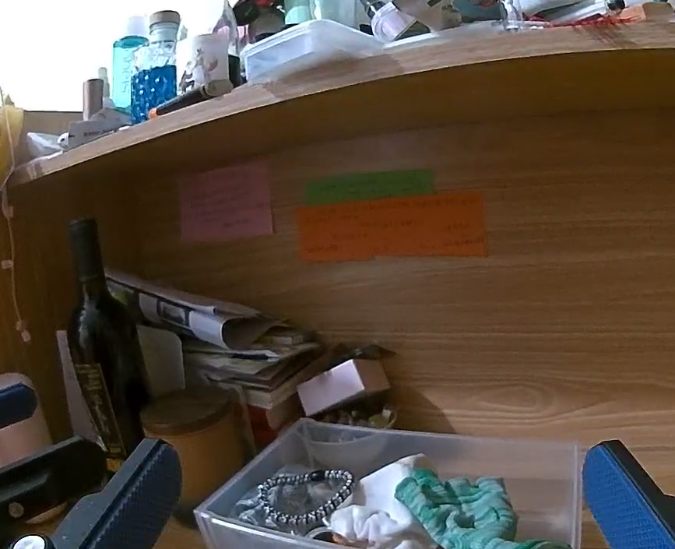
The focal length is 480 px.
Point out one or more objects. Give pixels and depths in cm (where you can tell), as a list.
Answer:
- green cloth [464,518]: 24.0 cm
- hair band [308,490]

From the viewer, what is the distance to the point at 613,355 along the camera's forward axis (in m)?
0.401

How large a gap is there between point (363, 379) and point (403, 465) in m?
0.165

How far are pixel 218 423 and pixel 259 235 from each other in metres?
0.237

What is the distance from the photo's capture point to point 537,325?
1.421 feet

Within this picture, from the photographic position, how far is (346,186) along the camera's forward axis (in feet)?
1.624

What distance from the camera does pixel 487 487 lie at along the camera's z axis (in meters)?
0.276

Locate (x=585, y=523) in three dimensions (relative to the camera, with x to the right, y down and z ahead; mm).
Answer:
(202, 204, 318)

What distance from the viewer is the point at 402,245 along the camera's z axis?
0.481 metres

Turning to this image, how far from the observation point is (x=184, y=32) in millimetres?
369

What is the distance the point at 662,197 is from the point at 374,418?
347mm

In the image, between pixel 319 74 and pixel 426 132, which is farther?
pixel 426 132

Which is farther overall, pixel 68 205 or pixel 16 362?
pixel 68 205

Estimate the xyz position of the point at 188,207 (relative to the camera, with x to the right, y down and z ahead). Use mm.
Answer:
(-190, -87, 591)

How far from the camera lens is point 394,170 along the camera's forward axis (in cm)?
46.9

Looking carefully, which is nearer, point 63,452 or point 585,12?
point 63,452

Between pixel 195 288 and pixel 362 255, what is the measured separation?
0.242 m

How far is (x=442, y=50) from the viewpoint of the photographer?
22.5 centimetres
